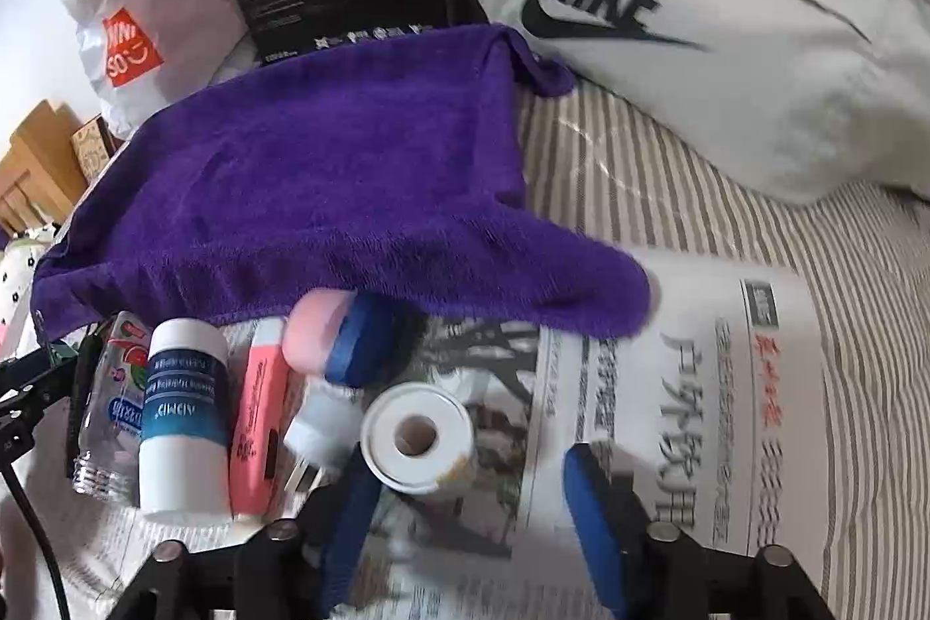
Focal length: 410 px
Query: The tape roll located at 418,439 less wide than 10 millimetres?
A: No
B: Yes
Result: A
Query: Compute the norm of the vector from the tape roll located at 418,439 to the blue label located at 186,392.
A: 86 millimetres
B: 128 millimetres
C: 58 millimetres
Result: A
